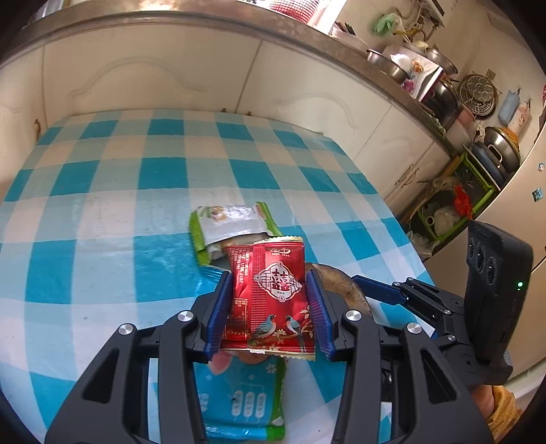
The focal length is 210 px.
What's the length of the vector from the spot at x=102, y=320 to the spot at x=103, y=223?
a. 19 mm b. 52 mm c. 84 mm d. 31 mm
c
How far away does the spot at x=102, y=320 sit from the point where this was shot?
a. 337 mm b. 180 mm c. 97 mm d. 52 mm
c
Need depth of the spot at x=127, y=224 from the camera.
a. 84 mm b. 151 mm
b
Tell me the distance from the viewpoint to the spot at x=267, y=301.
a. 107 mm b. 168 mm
a
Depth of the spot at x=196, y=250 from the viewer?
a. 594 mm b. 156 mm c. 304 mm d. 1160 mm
b
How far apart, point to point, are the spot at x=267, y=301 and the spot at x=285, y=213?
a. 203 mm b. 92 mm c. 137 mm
c
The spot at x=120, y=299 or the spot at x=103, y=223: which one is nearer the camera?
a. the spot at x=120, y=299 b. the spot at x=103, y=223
a
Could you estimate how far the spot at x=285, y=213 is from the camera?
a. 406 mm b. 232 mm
b
